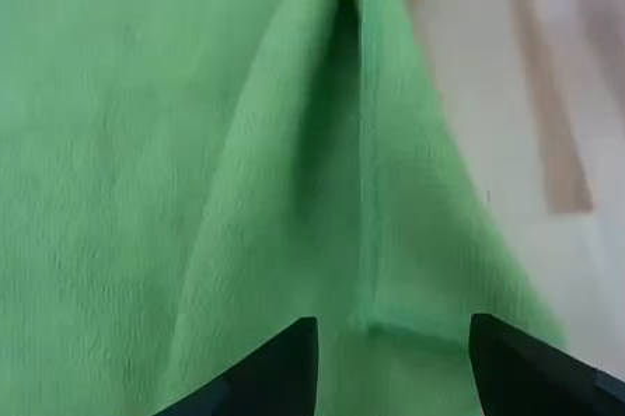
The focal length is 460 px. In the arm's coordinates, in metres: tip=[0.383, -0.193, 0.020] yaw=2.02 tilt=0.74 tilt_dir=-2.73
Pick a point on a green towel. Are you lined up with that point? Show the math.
Green towel: at (182, 177)
Going straight down, the gripper lands at: (382, 354)
Gap right in the image ≈ -0.064 m
Gap up in the image ≈ 0.058 m
Image right, in the arm's axes = (cos(yaw), sin(yaw)) = (cos(2.02), sin(2.02)) = (-0.434, 0.901)
Image up, in the arm's axes = (-sin(yaw), cos(yaw)) = (-0.901, -0.434)
Move = gap right × image right + gap up × image up = -0.064 × (-0.434, 0.901) + 0.058 × (-0.901, -0.434) = (-0.024, -0.083) m
Target = tip + move = (0.383, -0.193) + (-0.024, -0.083) = (0.359, -0.276) m
Distance to move = √((-0.024)² + (-0.083)²) = 0.086 m
Lined up (within 0.02 m)? 0.086 ≥ 0.02, so no
